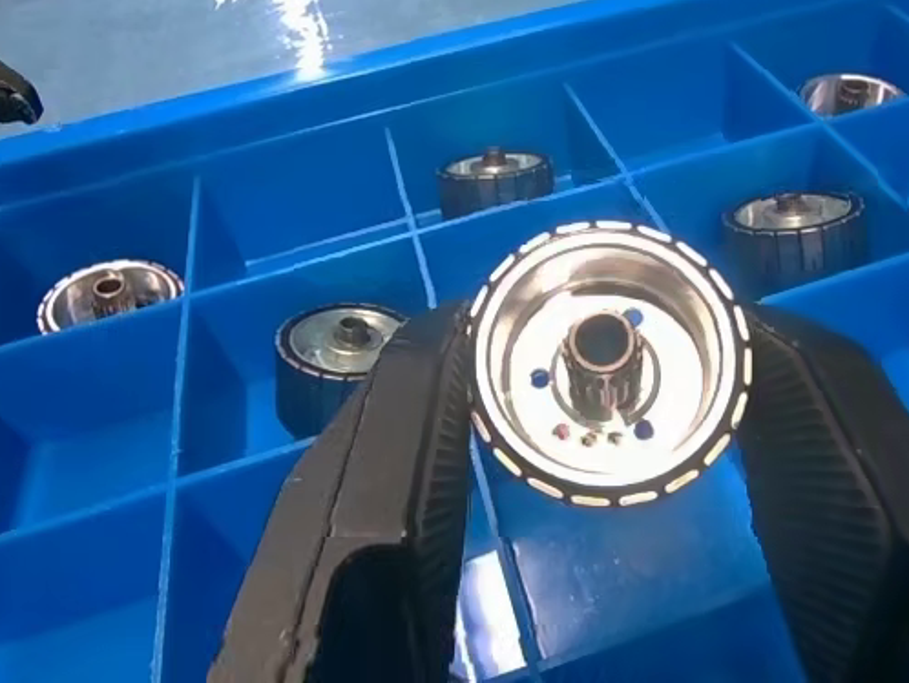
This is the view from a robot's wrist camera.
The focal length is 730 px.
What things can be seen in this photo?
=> A pair of black gripper fingers, several round metal parts and a blue tray divided into compartments are in view.
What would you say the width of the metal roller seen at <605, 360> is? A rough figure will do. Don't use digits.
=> three centimetres
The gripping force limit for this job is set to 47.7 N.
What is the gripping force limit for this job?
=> The gripping force limit is 47.7 N.
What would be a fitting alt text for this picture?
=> A black gripper holds a round metal part above a blue compartment tray with more of the same kind of part inside.
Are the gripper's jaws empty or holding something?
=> They are holding a round metal part.
